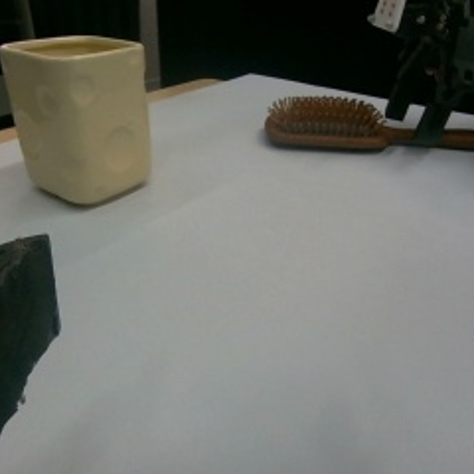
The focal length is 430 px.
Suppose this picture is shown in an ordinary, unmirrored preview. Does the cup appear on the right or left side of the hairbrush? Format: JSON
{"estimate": "left"}
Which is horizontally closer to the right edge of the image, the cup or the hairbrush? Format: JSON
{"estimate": "the hairbrush"}
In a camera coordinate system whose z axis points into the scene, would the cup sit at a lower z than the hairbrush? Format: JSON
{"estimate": "yes"}
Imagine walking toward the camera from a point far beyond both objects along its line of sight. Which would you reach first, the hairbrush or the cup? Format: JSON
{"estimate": "the hairbrush"}
